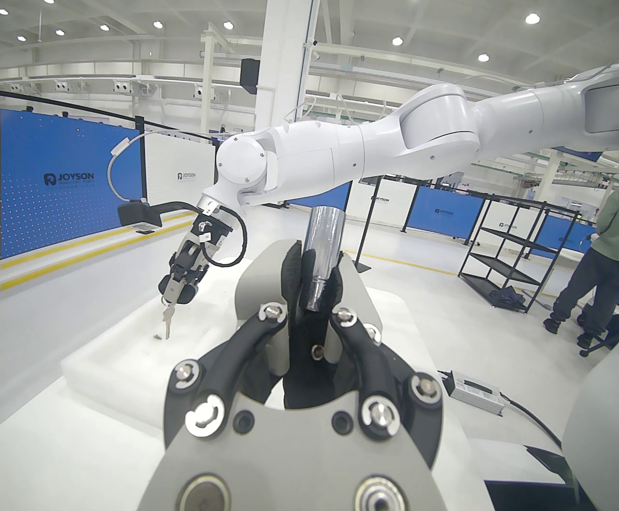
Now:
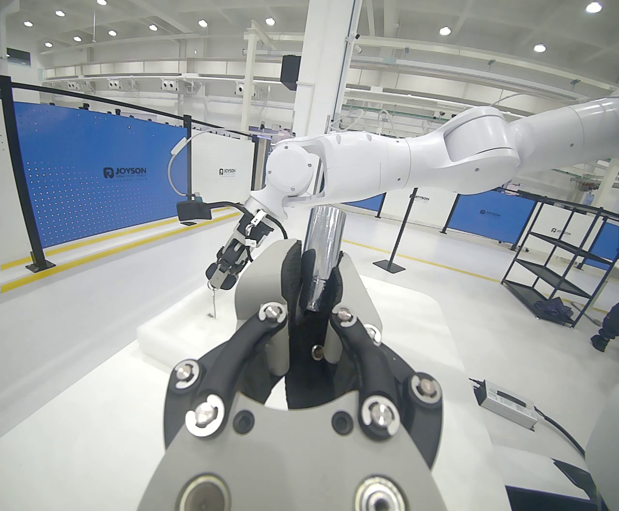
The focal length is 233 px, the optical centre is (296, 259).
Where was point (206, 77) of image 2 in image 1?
[162, 79]
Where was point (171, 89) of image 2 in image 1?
[124, 91]
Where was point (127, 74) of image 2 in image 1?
[76, 75]
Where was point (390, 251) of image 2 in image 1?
[355, 252]
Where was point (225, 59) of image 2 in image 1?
[182, 62]
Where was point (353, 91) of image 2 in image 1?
[313, 97]
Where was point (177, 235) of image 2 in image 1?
[131, 245]
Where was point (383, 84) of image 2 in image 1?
[341, 91]
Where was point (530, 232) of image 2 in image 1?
[481, 227]
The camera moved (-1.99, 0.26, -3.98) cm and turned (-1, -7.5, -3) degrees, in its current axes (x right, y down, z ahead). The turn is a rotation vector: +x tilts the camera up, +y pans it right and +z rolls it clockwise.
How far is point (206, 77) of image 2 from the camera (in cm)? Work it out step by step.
Same point in image 1: (162, 79)
Lens distortion: too large to triangulate
Estimated depth ≈ 514.0 cm
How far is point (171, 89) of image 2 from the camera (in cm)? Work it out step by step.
Same point in image 1: (124, 91)
Lens distortion: too large to triangulate
Estimated depth ≈ 522.7 cm
